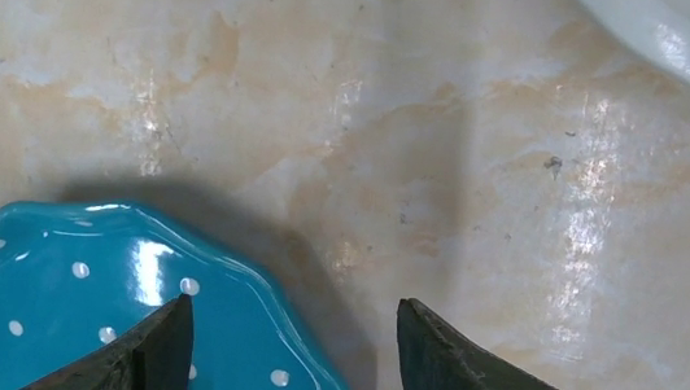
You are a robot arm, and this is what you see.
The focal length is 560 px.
**Question:** How far would I have to move to get from point (343, 167) to point (44, 121) in a straight line (cm)? Number only.
**Answer:** 12.0

**Question:** What's the distance to point (196, 3) from the camera position (cm)? Number only.
**Answer:** 19.3

**Question:** Distance, point (92, 71) to point (121, 325) (cm)? Number only.
**Answer:** 10.0

**Question:** depth of point (343, 167)
In cm, please. Number only.
**Answer:** 19.7

**Question:** What distance is point (92, 71) from the camera at (cm)? Number only.
**Answer:** 20.6

**Question:** If you measured straight from point (340, 201) to point (196, 3) with a ruler, what would you get (cm)? Number only.
**Answer:** 8.4

